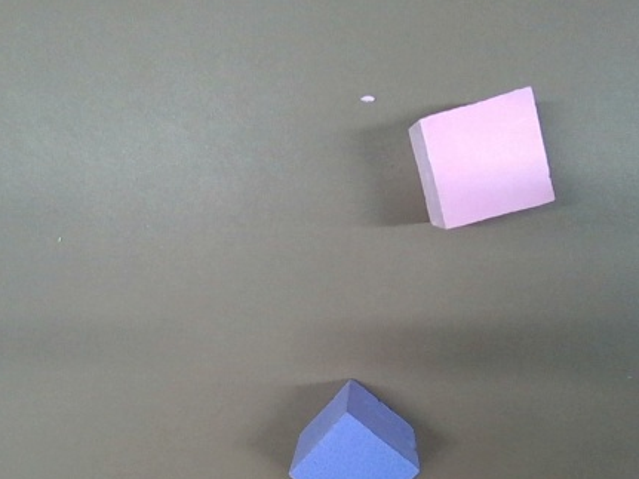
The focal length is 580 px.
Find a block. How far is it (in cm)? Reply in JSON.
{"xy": [479, 152], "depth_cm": 30.8}
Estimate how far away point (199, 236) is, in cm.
40.0
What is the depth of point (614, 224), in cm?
36.3
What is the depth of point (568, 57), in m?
0.345
